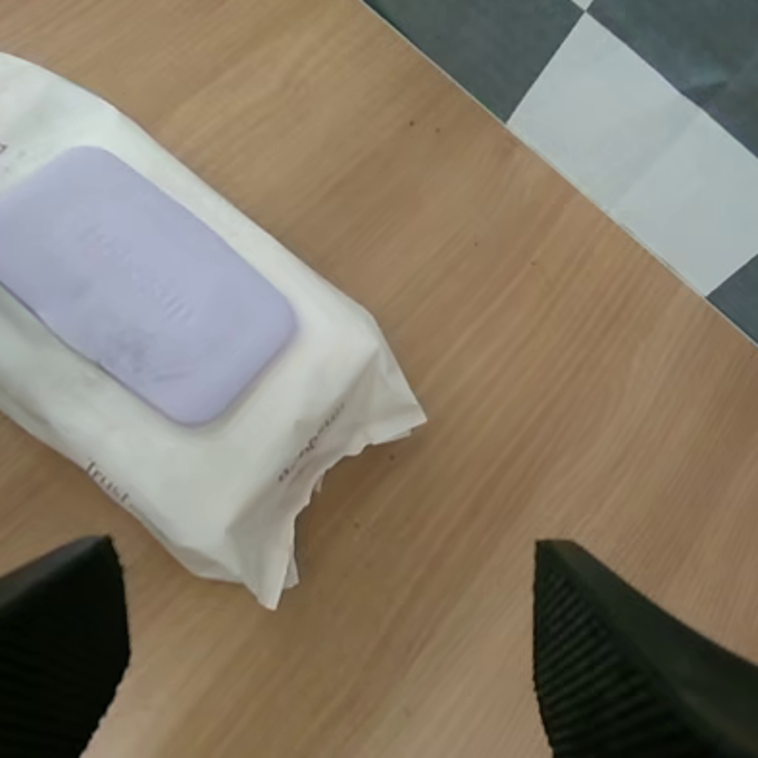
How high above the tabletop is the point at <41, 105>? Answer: 5.0 cm
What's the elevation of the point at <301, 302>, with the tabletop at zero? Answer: 6.1 cm
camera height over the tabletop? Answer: 33.3 cm
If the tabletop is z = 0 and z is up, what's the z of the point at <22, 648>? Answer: 22.9 cm
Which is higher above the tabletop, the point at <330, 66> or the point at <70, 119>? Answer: the point at <70, 119>
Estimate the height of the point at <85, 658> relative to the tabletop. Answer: 21.4 cm
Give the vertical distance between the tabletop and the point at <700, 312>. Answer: 0.0 cm
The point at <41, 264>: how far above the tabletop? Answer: 7.5 cm
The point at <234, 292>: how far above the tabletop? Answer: 6.7 cm
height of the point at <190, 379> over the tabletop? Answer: 7.2 cm
